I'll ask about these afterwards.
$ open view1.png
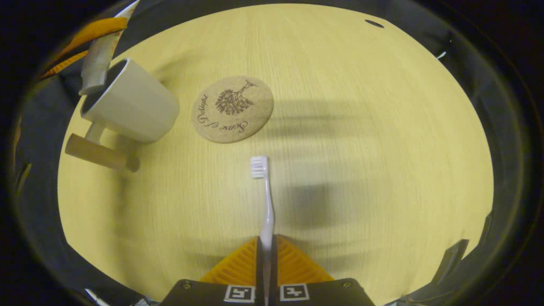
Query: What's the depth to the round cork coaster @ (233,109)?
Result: 16.4 centimetres.
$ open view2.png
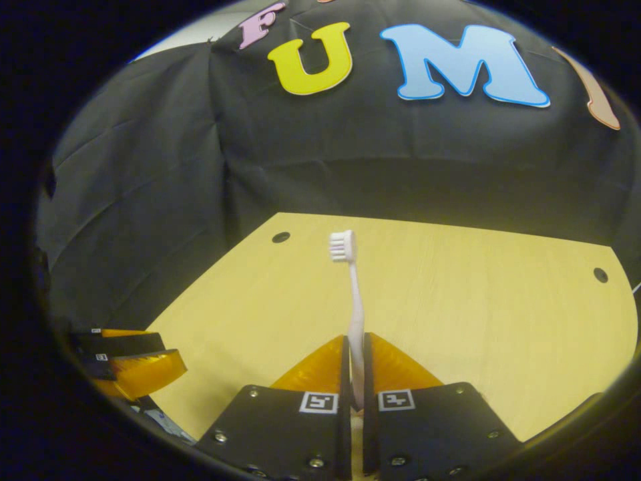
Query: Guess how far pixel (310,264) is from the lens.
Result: 49.7 centimetres.
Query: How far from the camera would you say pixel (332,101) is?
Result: 53.5 centimetres.
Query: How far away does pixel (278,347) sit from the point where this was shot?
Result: 29.5 centimetres.
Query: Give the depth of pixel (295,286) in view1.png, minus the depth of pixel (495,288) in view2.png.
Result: -22.4 centimetres.
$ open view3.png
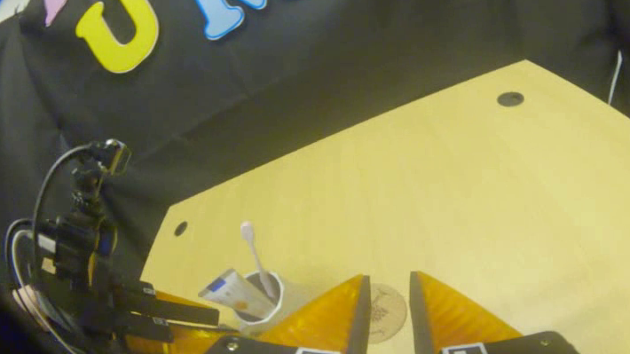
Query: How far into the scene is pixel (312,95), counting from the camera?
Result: 67.8 centimetres.
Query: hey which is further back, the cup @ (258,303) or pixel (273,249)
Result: Pixel (273,249).
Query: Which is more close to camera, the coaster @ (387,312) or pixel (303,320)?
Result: Pixel (303,320).
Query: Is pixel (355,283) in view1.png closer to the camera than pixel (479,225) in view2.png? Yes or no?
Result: Yes.
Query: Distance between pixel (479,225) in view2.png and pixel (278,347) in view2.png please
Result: 58.6 centimetres.
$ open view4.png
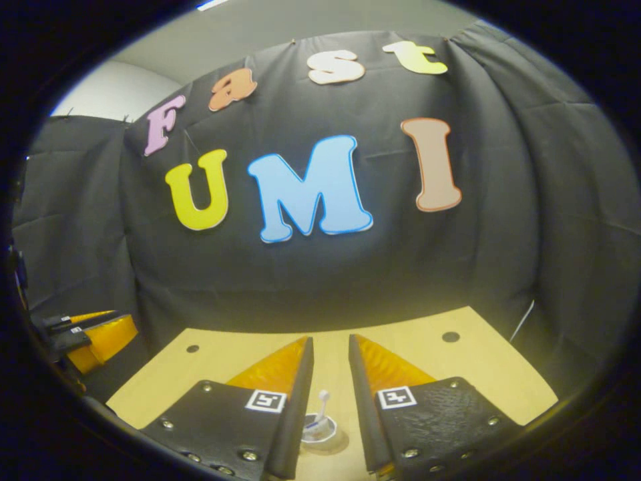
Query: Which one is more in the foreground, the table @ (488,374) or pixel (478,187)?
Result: The table @ (488,374).
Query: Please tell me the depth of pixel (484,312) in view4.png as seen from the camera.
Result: 58.6 centimetres.
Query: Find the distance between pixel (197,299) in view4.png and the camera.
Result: 80.5 centimetres.
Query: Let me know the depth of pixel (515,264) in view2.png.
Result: 31.3 centimetres.
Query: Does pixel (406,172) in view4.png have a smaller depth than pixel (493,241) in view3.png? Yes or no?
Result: No.
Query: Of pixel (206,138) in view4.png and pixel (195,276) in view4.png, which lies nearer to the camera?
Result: Pixel (206,138) in view4.png.
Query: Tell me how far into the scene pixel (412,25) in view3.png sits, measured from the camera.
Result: 51.7 centimetres.
